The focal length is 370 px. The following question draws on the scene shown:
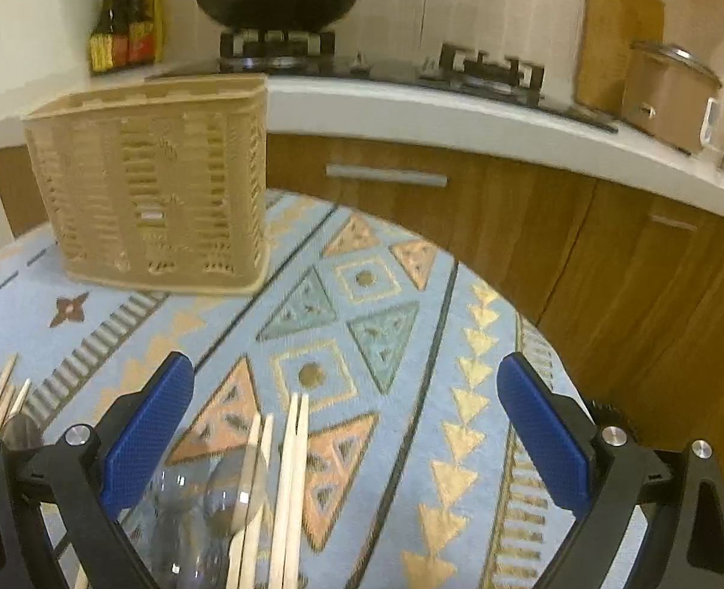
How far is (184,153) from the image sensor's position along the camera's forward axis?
0.186m

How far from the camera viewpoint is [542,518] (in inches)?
6.17

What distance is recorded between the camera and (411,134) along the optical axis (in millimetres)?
376

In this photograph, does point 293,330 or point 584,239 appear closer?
point 293,330

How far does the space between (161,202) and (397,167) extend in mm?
285

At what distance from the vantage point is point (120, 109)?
0.525 feet

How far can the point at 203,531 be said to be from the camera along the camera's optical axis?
0.139 m

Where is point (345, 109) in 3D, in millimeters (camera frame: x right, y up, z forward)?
(-17, 197, 359)

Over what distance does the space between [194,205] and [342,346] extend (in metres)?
0.133

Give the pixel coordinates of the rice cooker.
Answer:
[665,93]

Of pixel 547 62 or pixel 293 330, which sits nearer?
pixel 293 330

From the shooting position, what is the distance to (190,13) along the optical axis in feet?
2.249

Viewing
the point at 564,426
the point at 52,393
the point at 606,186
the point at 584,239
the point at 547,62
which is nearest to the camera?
the point at 564,426

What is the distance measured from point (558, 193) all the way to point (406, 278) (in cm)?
29.5

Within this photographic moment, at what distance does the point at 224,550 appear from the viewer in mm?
133

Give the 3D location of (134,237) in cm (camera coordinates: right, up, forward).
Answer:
(-16.0, 3.7, 22.2)

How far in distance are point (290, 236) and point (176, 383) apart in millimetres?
247

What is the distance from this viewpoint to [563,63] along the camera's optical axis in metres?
0.773
